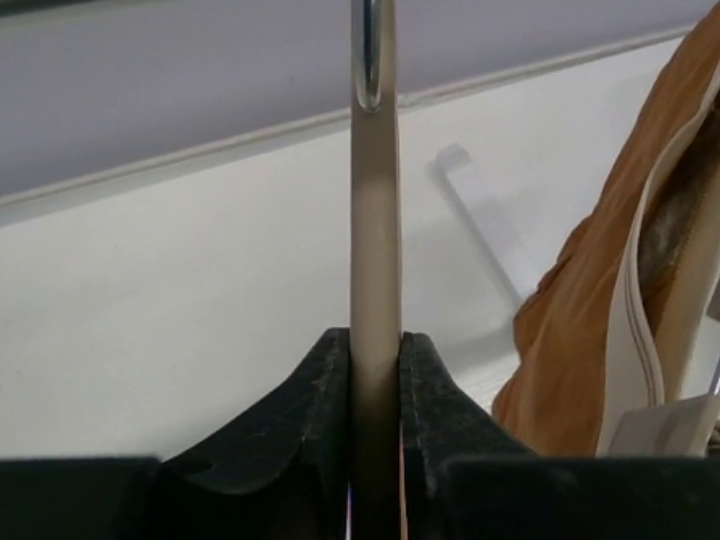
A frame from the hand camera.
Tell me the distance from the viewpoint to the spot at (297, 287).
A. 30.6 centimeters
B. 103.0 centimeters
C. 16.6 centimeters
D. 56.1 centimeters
D. 56.1 centimeters
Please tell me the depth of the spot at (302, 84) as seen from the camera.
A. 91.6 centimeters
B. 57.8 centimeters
B. 57.8 centimeters
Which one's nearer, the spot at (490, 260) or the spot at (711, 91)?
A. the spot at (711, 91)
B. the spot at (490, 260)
A. the spot at (711, 91)
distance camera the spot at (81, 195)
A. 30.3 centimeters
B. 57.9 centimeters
B. 57.9 centimeters
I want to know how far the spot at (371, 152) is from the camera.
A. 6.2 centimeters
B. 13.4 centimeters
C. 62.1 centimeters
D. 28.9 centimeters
B. 13.4 centimeters
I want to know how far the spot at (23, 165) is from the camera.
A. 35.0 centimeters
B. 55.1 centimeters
B. 55.1 centimeters
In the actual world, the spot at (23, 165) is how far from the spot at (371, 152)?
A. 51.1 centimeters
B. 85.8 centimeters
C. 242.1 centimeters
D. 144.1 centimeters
A. 51.1 centimeters
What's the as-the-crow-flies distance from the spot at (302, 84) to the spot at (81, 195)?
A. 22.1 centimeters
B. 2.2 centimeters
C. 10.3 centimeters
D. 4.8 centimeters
A. 22.1 centimeters
